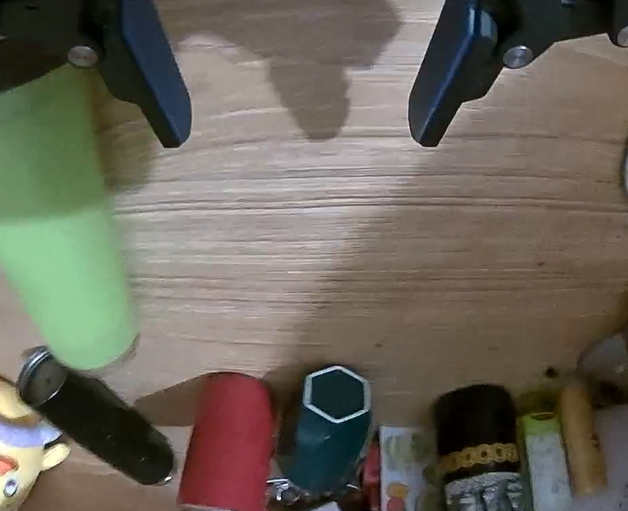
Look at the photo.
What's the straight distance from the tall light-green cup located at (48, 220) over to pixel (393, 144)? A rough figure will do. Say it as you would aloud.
fourteen centimetres
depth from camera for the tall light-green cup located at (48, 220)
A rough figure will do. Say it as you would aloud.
fourteen centimetres
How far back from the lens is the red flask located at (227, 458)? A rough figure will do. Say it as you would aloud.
twenty-five centimetres
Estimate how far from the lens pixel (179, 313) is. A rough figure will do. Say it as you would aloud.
twenty-five centimetres
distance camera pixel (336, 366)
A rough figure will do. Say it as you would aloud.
twenty-eight centimetres
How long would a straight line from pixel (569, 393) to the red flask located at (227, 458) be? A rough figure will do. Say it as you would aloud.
twenty-eight centimetres
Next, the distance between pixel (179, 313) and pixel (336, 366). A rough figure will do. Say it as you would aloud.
eleven centimetres
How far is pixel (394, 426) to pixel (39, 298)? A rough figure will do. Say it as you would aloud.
thirty-one centimetres
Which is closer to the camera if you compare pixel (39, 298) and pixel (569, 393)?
pixel (39, 298)
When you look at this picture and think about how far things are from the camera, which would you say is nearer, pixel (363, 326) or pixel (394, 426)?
pixel (363, 326)
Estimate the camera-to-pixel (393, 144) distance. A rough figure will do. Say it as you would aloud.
sixteen centimetres
